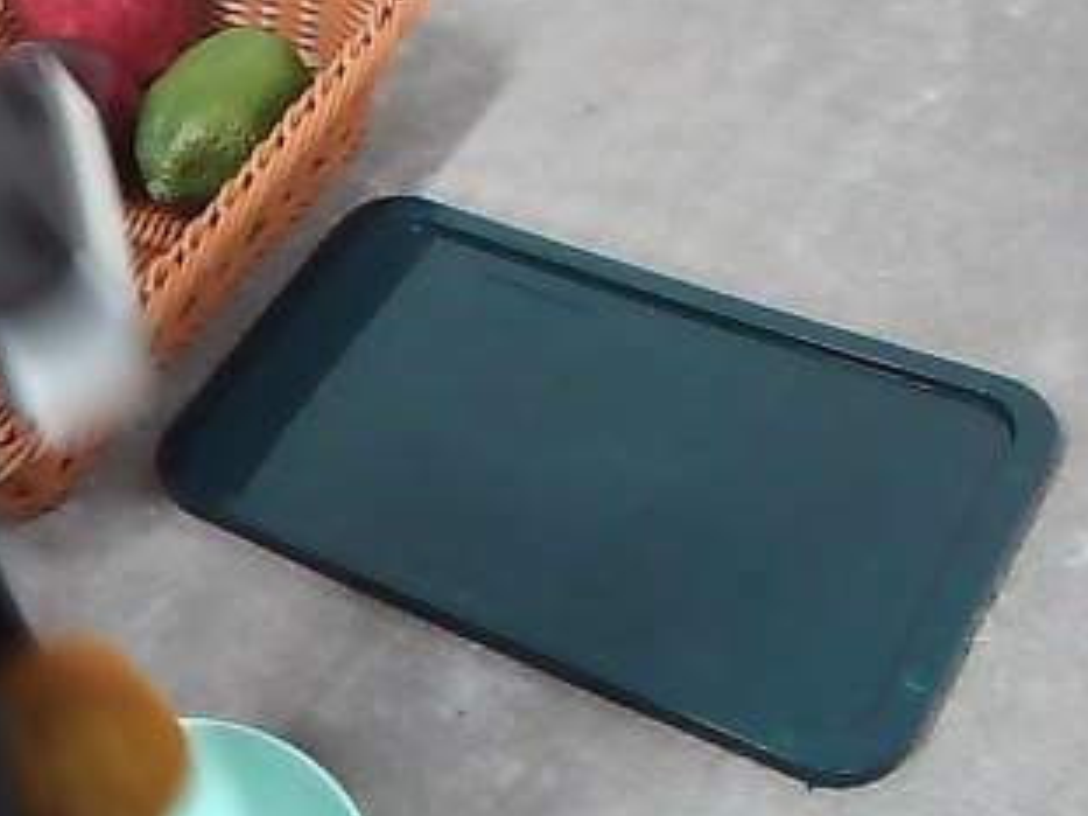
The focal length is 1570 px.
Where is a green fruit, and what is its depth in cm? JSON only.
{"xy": [229, 89], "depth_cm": 57.2}
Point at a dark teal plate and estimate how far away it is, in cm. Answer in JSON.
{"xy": [732, 513], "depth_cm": 50.6}
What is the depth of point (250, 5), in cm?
64.1
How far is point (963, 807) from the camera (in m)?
0.443
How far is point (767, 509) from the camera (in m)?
0.505
